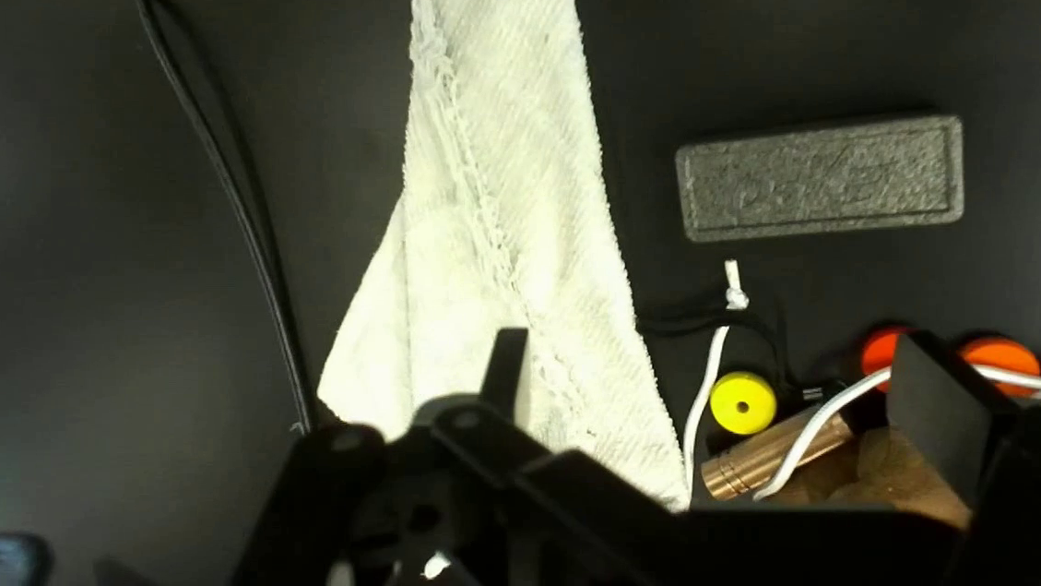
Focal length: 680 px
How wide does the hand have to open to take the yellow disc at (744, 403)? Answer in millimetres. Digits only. 38
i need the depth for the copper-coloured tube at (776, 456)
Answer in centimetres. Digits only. 37.9
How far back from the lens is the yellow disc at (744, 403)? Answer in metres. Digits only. 0.387
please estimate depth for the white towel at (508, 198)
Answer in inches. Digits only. 14.5
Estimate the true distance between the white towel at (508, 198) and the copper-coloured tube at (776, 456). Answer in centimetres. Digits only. 20.7
